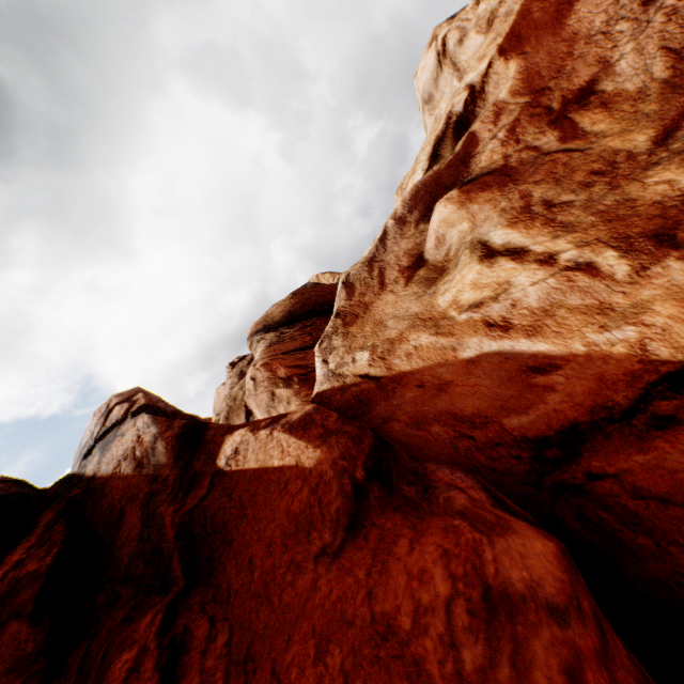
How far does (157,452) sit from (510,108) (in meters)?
9.23

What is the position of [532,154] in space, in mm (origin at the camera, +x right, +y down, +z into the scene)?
(3800, -3736, 6812)

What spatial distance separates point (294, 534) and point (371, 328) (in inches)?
202

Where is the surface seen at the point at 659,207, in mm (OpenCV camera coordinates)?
(4943, -2085, 5316)

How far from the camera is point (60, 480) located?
5.93 metres

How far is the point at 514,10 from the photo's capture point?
714 centimetres

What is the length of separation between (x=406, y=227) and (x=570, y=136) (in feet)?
11.4

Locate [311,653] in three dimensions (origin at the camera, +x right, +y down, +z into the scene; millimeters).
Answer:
(-207, 2114, 2320)

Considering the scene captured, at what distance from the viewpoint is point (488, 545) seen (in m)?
2.45

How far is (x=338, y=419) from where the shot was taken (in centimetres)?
423

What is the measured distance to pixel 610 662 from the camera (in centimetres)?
229

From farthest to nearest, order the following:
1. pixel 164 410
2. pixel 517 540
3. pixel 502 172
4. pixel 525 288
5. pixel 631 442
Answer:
pixel 502 172
pixel 164 410
pixel 525 288
pixel 631 442
pixel 517 540

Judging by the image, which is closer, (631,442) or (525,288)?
(631,442)

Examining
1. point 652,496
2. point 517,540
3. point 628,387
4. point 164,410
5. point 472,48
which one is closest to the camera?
point 517,540

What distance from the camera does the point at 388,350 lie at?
6906 millimetres

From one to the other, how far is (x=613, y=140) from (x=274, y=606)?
28.4 feet

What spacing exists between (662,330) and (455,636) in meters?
4.82

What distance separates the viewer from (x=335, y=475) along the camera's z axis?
3.36 meters

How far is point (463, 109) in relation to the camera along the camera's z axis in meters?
7.96

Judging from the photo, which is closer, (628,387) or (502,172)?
(628,387)

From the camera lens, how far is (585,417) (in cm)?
472

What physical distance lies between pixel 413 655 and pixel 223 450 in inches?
129

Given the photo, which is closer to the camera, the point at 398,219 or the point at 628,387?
the point at 628,387
